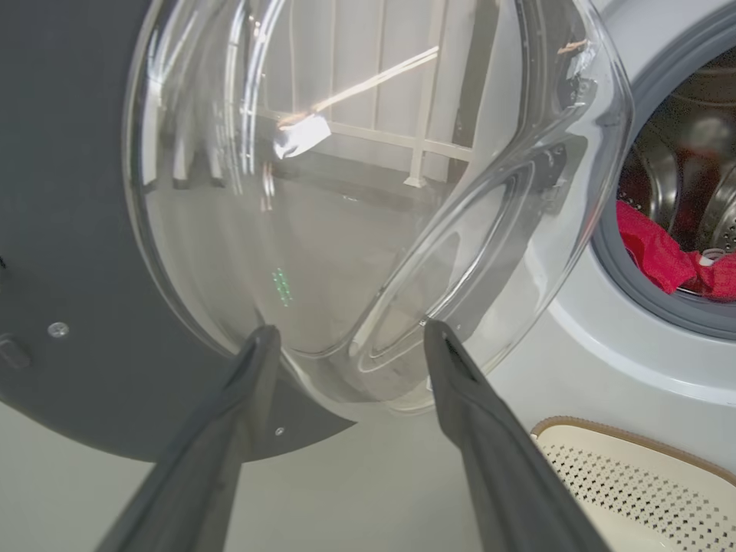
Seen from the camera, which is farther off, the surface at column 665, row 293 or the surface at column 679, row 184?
the surface at column 679, row 184
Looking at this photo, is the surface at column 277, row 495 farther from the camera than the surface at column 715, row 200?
nope
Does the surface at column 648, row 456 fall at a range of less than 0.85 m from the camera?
yep
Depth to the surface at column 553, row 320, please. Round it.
0.45 m
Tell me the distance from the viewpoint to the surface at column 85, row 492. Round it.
0.45 m
